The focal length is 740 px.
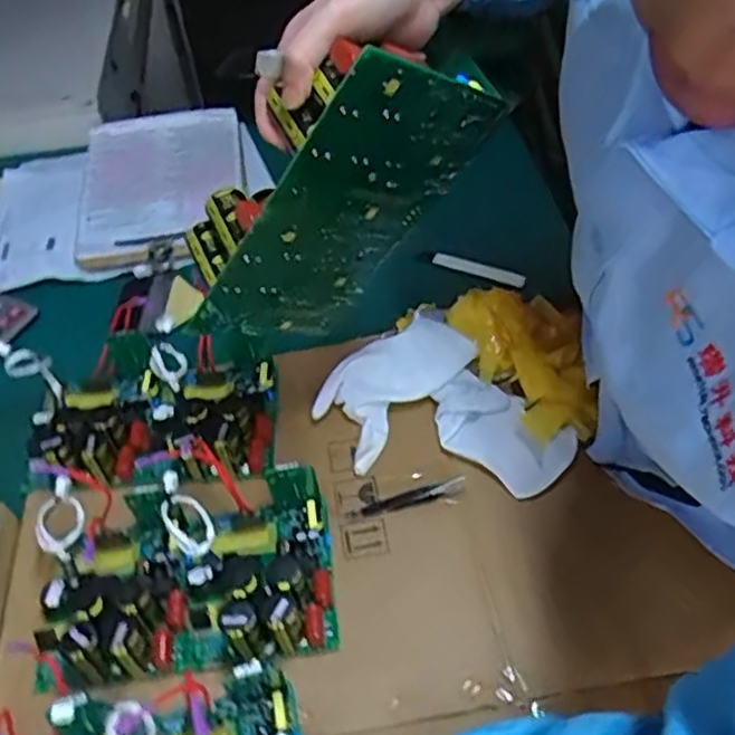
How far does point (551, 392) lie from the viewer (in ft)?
2.302

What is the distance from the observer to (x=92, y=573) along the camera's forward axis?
2.076 feet

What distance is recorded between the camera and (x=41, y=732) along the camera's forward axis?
0.561m

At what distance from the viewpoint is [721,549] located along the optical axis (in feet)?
1.759

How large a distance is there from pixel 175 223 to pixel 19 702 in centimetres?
59.1

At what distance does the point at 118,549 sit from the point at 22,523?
99 millimetres

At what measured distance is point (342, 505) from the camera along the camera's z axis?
676 millimetres

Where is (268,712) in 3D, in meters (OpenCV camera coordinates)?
(-0.073, 0.256, 0.549)

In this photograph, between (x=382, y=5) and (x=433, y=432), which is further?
(x=433, y=432)

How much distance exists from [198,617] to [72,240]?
1.882ft

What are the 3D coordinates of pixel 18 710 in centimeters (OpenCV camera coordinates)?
(-26.8, 26.3, 56.7)

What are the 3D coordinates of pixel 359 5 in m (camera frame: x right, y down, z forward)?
(-0.005, -0.207, 0.423)

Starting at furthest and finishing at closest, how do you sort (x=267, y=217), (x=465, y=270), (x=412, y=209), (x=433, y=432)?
(x=465, y=270)
(x=433, y=432)
(x=412, y=209)
(x=267, y=217)

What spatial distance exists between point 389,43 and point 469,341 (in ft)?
1.190

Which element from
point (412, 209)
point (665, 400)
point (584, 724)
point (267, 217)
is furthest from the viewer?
point (412, 209)

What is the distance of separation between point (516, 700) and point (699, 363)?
0.364 meters

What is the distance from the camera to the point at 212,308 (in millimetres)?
524

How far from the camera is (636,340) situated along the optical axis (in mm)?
331

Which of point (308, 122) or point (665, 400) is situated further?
point (308, 122)

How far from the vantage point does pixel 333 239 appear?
1.714 ft

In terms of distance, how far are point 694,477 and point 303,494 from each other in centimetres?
41.0

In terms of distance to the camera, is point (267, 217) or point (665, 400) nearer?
point (665, 400)

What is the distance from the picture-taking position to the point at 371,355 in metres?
0.744
